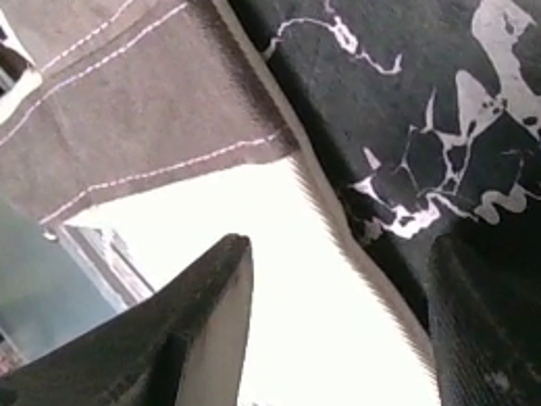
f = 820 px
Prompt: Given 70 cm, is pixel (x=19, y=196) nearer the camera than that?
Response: Yes

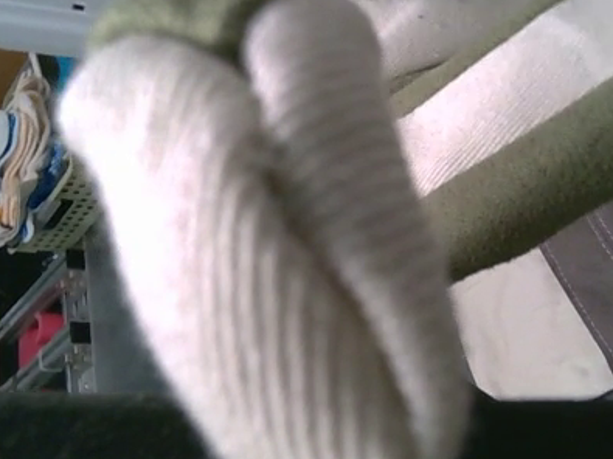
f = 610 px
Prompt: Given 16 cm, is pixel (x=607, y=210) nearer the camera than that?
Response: No

